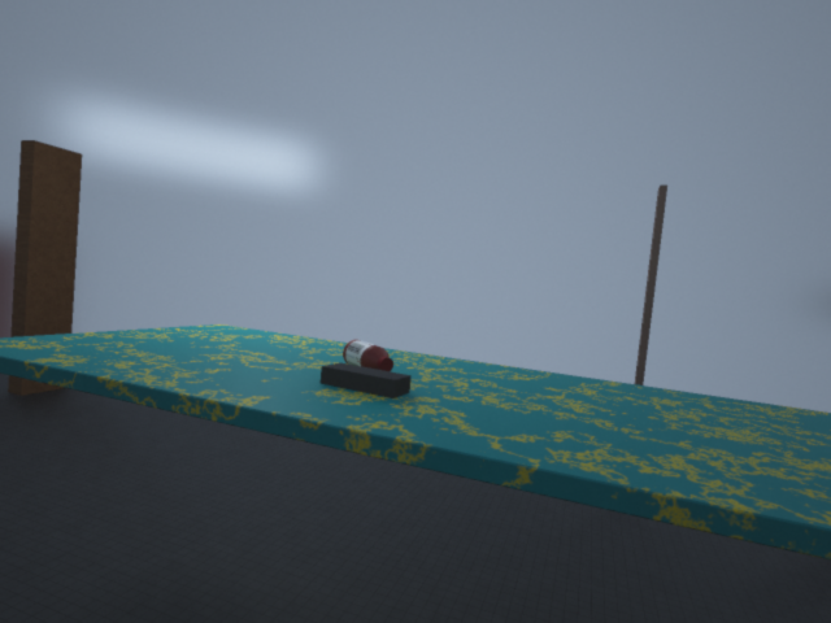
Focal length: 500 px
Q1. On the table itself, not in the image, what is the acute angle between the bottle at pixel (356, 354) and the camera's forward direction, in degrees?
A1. 33 deg

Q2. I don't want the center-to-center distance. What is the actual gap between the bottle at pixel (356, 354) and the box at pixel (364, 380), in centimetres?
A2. 5.4 centimeters

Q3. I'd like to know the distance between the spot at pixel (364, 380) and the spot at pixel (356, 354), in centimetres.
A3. 18.1 centimeters

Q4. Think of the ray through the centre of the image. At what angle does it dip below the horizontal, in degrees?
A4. 3 deg

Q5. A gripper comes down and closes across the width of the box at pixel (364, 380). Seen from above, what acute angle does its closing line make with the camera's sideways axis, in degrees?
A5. 65 deg

